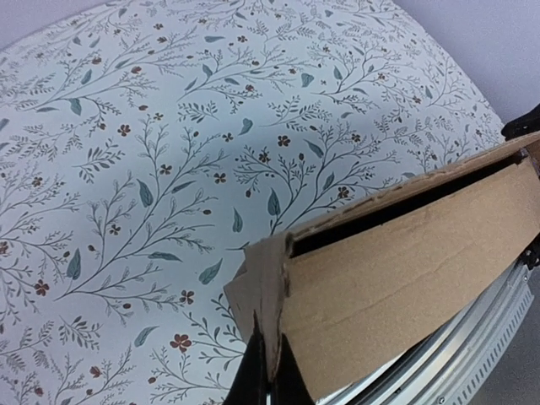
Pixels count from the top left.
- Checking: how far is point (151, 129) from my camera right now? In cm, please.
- Roughly 32.2cm from the viewpoint.
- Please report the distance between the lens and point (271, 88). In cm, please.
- Approximately 37.9cm.
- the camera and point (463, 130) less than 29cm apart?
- Nope
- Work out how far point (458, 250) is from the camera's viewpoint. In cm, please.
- I'd say 12.6cm.
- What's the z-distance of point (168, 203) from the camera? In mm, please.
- About 294mm from the camera.
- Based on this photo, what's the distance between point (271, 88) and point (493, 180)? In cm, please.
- About 30.5cm.
